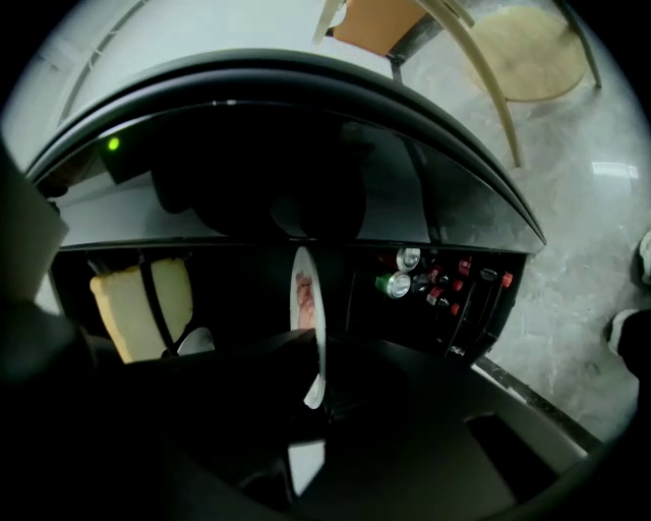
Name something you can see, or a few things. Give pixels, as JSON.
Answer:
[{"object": "white plate", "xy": [304, 296]}]

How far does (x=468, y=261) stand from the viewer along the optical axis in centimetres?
30.0

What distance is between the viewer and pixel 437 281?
15.39 inches

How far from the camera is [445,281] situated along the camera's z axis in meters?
0.373

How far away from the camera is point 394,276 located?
29.5cm

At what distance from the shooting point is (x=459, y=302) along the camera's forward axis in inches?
12.99

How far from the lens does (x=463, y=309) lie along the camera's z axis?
31.8cm
